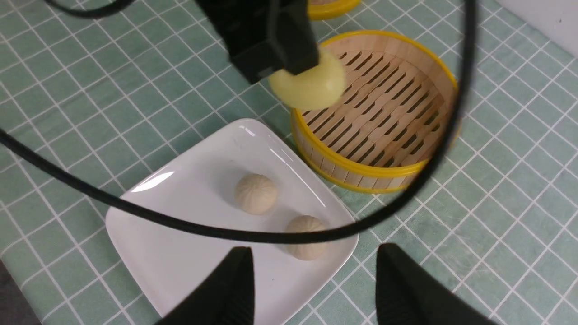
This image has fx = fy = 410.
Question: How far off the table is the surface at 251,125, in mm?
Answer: 21

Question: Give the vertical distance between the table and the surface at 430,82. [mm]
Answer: 33

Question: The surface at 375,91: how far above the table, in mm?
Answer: 27

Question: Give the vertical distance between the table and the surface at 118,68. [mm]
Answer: 0

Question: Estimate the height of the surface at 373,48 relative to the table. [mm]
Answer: 39

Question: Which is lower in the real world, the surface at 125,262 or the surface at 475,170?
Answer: surface at 475,170

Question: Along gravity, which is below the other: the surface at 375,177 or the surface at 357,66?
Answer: surface at 357,66

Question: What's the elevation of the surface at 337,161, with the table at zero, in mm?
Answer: 63

